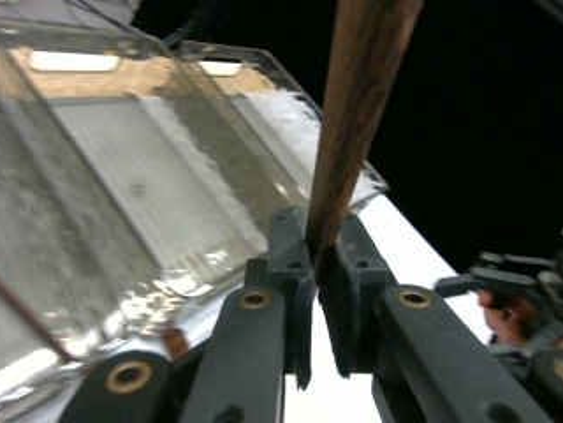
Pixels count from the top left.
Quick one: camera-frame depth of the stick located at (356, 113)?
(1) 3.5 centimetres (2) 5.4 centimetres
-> 2
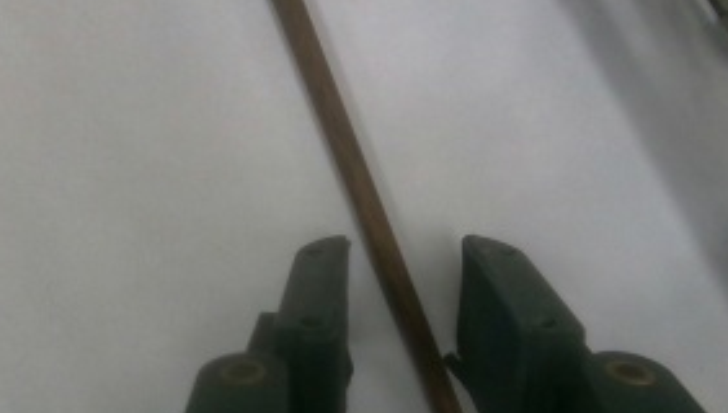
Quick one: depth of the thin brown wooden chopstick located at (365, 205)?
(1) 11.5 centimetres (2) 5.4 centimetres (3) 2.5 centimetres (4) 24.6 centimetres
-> 1
